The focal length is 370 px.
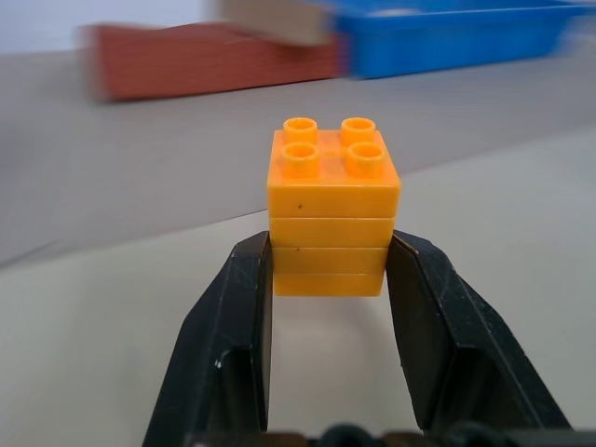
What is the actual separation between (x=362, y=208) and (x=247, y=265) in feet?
0.105

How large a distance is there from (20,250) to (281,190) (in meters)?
0.152

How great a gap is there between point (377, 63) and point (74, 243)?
0.335 meters

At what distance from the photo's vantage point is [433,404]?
0.069 metres

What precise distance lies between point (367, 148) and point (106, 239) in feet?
0.467

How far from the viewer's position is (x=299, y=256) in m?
0.100

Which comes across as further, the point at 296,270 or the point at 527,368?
the point at 296,270

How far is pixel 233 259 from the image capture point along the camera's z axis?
0.270ft

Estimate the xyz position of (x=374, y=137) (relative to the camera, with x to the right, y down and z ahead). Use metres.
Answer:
(0.020, -0.024, 0.098)

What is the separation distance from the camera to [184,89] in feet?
1.046

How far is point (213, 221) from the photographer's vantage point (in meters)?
0.191

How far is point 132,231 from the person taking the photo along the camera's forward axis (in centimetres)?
18.3

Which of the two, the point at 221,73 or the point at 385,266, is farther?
the point at 221,73

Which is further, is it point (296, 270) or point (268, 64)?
point (268, 64)

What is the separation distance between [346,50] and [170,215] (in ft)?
0.866

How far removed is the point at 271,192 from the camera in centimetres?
8.9

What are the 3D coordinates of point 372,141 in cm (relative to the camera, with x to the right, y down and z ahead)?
(2.0, -2.2, 9.7)

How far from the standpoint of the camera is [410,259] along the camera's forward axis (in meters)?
0.083

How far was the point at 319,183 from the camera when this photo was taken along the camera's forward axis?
88 millimetres

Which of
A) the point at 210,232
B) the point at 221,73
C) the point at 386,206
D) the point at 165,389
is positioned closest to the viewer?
the point at 165,389

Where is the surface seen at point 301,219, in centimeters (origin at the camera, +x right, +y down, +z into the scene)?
(0.1, -0.1, 9.3)

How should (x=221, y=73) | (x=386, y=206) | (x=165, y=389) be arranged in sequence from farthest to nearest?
(x=221, y=73)
(x=386, y=206)
(x=165, y=389)

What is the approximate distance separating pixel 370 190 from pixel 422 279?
25 mm
